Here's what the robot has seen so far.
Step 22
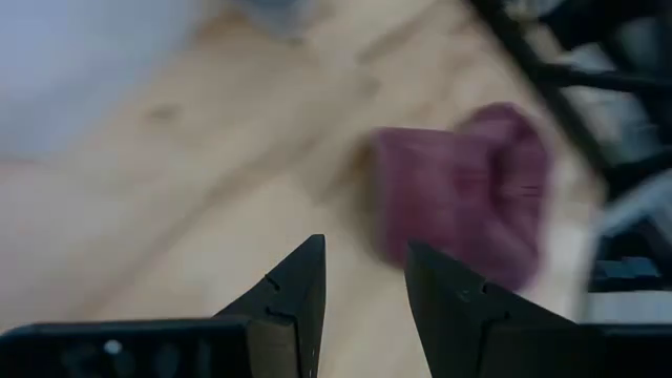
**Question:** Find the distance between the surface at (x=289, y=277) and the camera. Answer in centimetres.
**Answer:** 8 centimetres.

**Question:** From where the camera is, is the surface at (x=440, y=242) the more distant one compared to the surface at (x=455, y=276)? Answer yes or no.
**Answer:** Yes.

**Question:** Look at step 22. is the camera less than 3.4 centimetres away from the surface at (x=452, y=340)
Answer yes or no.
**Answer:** No.

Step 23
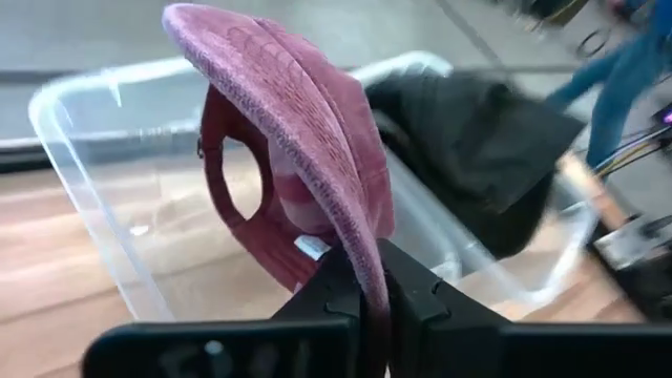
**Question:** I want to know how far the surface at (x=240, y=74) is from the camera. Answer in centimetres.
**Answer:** 7 centimetres.

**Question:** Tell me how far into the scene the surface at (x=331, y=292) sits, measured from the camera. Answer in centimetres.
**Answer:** 7 centimetres.

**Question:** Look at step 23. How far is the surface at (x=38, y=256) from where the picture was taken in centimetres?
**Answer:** 32 centimetres.

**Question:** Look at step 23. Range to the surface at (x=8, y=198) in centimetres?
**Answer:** 34 centimetres.

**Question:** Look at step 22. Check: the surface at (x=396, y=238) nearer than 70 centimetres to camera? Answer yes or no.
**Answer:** Yes.

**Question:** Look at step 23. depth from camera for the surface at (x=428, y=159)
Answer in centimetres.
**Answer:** 37 centimetres.

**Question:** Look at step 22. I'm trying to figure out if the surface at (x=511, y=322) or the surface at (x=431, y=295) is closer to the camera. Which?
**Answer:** The surface at (x=511, y=322).

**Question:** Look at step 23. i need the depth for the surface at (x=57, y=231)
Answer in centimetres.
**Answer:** 34 centimetres.

